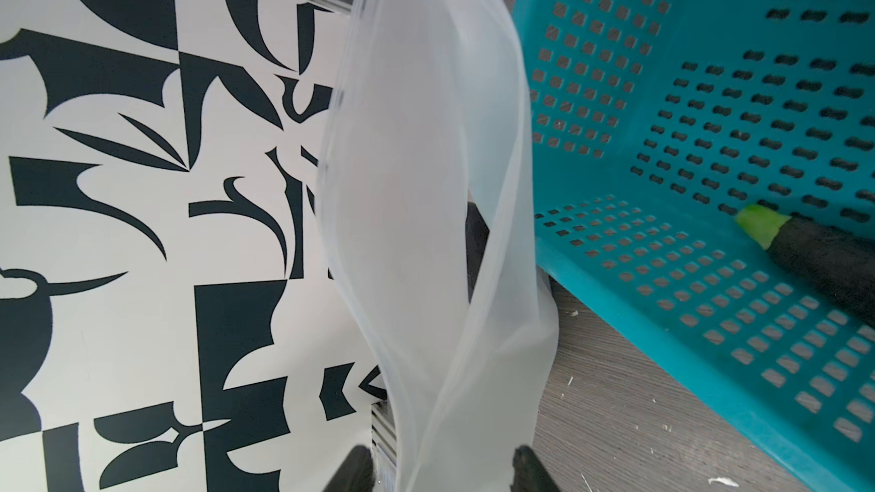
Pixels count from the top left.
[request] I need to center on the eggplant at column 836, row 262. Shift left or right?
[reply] That's right.
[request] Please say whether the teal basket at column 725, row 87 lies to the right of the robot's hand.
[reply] Yes
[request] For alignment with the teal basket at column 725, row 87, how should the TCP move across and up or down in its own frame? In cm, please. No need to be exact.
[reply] Move 16 centimetres to the right and 9 centimetres up.
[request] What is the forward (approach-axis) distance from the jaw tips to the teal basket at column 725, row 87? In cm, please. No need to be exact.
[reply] 16 centimetres or so.
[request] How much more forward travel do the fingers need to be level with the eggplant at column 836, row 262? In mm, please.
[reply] 76 millimetres from the fingertips.
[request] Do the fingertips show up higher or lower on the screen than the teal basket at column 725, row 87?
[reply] The fingertips are lower in the image.
